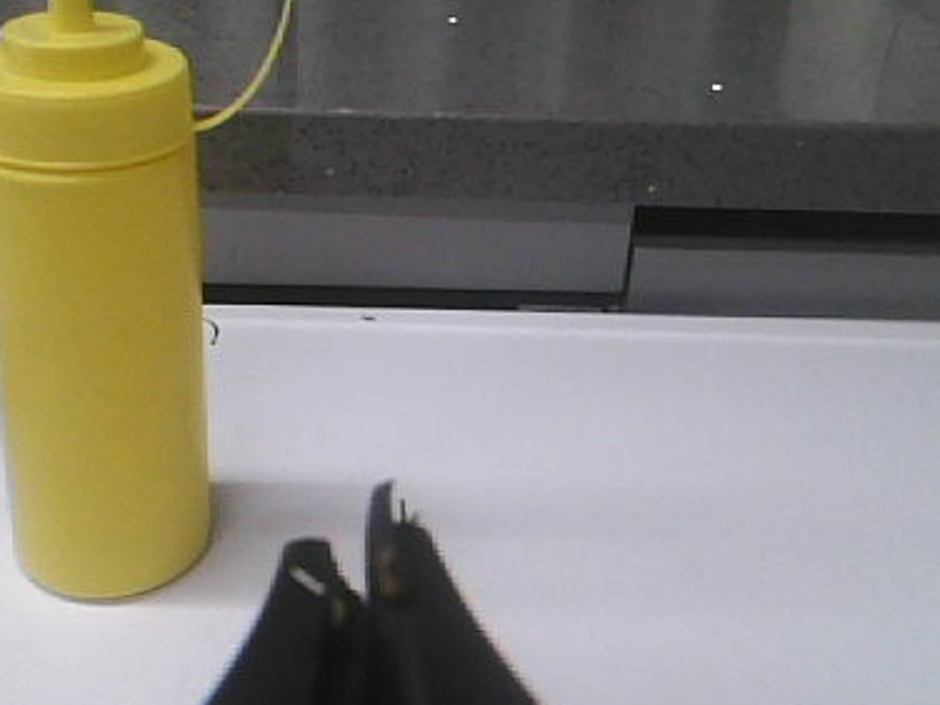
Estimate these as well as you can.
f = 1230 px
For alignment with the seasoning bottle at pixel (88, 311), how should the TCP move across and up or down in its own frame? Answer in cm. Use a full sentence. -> It's 7.1 centimeters to the left and 4.9 centimeters down in the gripper's frame.
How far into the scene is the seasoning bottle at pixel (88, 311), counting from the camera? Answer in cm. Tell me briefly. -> Estimated at 32.8 centimeters.
